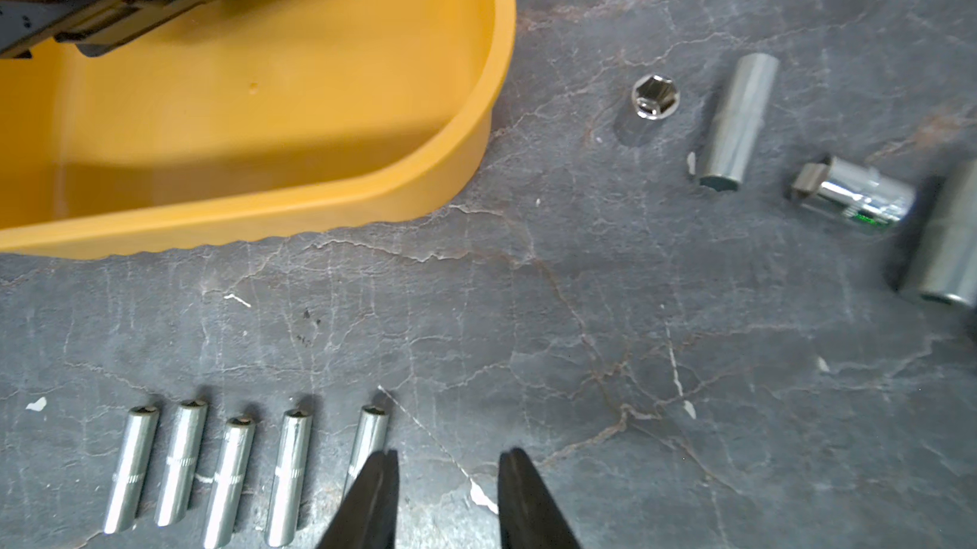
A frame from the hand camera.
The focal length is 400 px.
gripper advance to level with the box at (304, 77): 144 millimetres
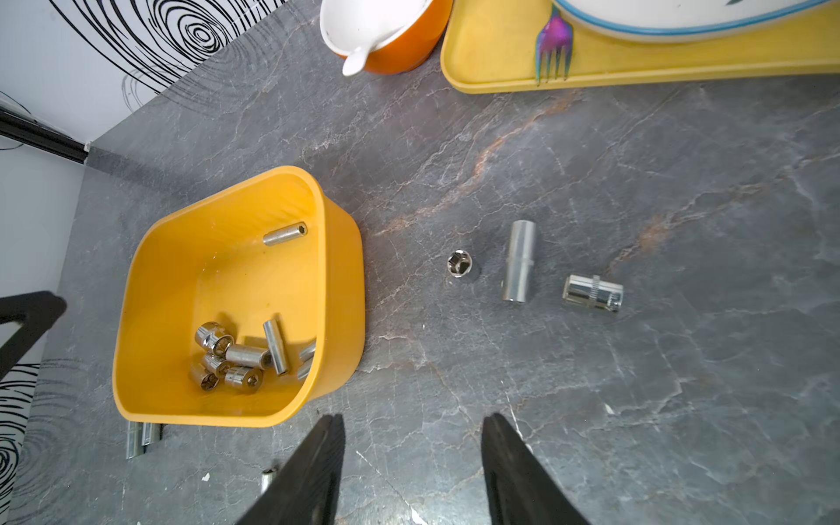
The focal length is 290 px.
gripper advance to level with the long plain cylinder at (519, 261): 99 millimetres
